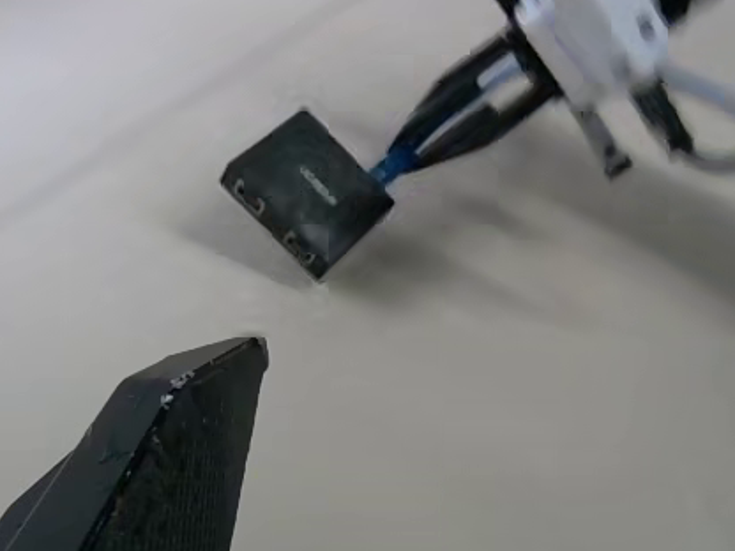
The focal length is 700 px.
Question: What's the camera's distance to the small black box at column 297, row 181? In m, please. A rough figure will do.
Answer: 0.27m

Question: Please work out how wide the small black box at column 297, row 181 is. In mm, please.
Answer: 56mm

